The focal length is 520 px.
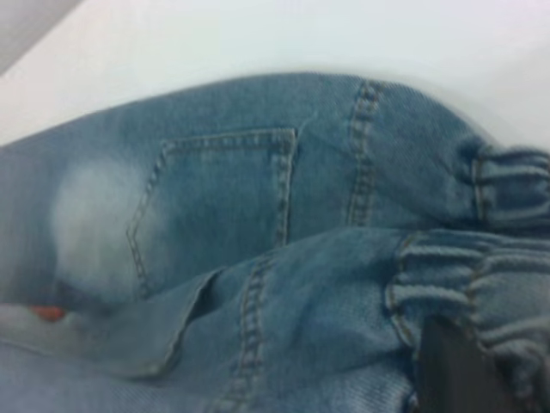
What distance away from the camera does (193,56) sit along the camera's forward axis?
34.9cm

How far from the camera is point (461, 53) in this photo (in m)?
0.22

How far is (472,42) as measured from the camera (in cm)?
21.8

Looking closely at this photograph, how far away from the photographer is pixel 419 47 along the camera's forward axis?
0.770ft

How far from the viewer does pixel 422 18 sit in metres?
0.23

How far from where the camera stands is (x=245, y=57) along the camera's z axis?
0.32 m

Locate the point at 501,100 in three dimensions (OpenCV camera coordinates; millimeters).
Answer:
(92, -44, 210)

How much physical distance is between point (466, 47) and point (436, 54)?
0.01m

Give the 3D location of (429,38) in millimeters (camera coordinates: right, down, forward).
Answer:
(70, -76, 232)

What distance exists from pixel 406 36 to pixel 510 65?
0.05 metres

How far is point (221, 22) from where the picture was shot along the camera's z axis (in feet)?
1.08

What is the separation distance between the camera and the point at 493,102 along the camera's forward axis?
0.695ft

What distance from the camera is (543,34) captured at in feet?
0.66

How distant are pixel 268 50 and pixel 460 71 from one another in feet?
0.39

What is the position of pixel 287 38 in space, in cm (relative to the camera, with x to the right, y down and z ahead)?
(0.9, -9.5, 28.9)

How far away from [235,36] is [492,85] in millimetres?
165
